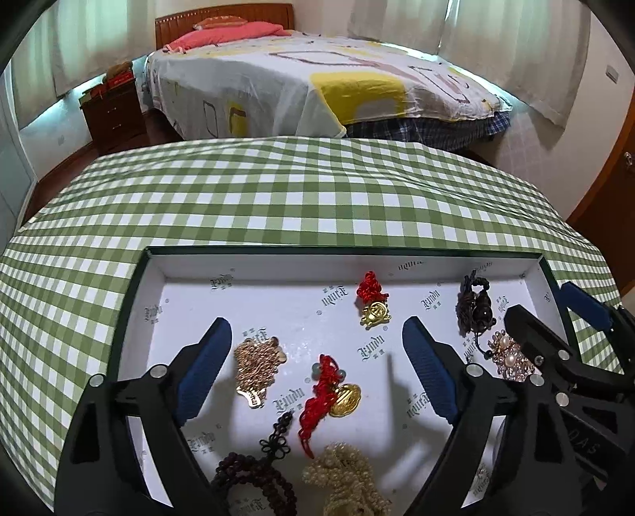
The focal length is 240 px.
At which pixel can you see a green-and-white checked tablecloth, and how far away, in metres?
(278, 190), 0.216 metres

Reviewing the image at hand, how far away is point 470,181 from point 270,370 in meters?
0.363

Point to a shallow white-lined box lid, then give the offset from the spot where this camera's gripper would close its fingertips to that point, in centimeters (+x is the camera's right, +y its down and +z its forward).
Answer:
(254, 268), offset (-3.9, -2.7, 1.8)

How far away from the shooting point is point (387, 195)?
21.1 cm

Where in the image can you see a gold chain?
(257, 366)

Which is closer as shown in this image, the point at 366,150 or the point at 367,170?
the point at 367,170

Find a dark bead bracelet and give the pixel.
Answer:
(254,482)

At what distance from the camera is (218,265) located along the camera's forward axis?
14.5cm

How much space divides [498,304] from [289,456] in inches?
7.52

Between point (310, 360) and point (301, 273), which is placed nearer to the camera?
point (310, 360)

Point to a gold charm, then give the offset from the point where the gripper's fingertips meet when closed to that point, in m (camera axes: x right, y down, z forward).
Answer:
(347, 401), offset (0.016, 0.043, -0.016)

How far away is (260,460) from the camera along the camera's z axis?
9.2cm

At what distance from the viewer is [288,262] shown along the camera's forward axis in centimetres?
14.6

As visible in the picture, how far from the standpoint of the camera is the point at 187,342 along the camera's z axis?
0.429 feet

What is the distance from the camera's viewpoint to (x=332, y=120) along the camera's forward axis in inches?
12.15

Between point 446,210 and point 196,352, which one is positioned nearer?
point 196,352

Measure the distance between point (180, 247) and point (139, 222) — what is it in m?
0.103

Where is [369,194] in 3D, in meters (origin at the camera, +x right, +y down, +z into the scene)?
(0.046, -0.055, 0.210)

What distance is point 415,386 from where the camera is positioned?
0.413 ft

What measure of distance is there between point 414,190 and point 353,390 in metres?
0.183

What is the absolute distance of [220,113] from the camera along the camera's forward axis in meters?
0.489

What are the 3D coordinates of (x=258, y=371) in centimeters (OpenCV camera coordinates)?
(-3.3, 6.3, 12.2)
